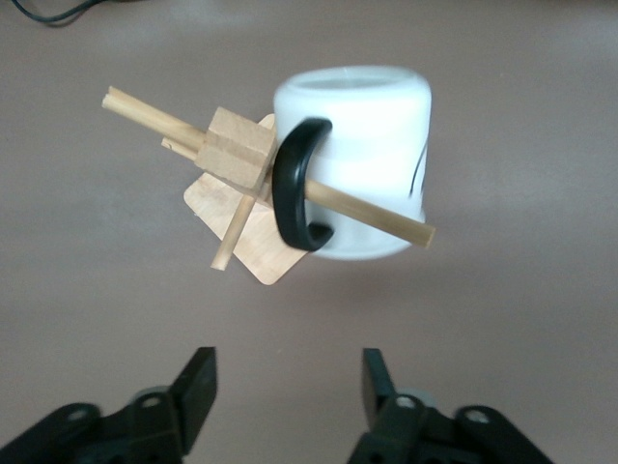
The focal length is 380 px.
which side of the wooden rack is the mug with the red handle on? Right side, but its handle is black.
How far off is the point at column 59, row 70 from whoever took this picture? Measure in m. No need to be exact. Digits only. 0.46
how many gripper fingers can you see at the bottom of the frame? There are two gripper fingers visible.
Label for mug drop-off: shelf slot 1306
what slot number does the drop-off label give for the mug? Slot 1306
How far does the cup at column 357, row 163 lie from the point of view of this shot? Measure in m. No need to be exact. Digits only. 0.19
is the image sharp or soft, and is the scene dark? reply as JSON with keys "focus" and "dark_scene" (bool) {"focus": "soft", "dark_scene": false}
